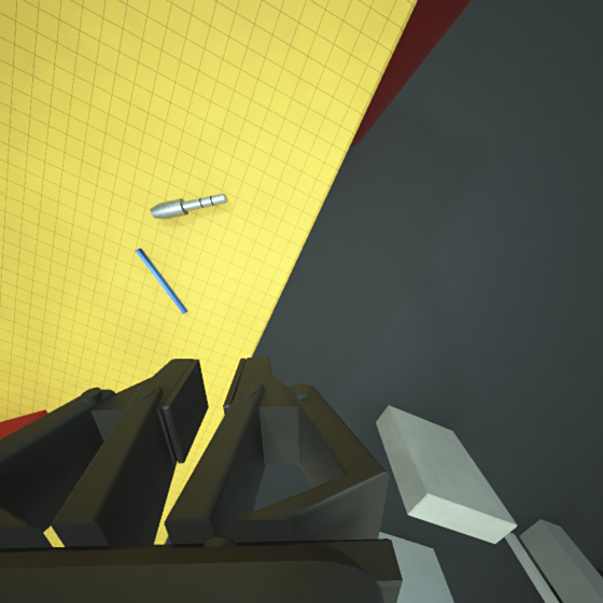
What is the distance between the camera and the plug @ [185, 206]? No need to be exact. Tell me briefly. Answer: Maybe 17 centimeters.
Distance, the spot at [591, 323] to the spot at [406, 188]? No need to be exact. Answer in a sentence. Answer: They're about 100 centimeters apart.
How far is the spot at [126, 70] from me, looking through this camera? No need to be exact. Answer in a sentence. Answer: Its depth is about 15 centimeters.
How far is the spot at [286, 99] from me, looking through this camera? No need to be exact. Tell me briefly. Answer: Maybe 15 centimeters.
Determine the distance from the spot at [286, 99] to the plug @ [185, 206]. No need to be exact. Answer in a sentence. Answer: That's roughly 9 centimeters.
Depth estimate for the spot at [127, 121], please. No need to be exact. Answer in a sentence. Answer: That's 16 centimeters.
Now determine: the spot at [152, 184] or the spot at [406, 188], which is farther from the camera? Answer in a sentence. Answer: The spot at [406, 188], it's more distant.
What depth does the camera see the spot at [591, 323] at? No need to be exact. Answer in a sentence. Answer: It's roughly 103 centimeters from the lens.
